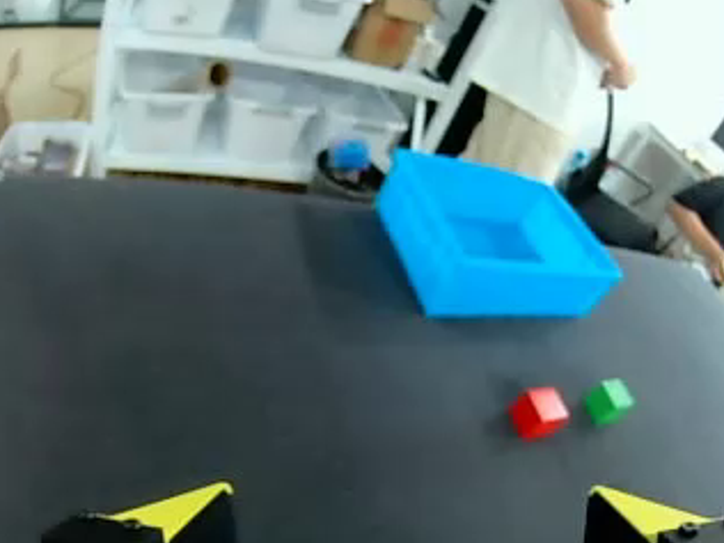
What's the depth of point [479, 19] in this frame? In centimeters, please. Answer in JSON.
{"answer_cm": 165}
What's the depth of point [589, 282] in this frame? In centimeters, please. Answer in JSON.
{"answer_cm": 46}
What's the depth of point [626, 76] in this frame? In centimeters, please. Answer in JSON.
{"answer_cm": 96}
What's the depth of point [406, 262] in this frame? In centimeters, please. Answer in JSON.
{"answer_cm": 45}
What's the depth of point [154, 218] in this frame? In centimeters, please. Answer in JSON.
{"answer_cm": 39}
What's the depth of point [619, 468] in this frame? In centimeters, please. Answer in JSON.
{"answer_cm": 36}
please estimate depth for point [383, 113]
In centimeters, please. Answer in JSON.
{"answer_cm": 172}
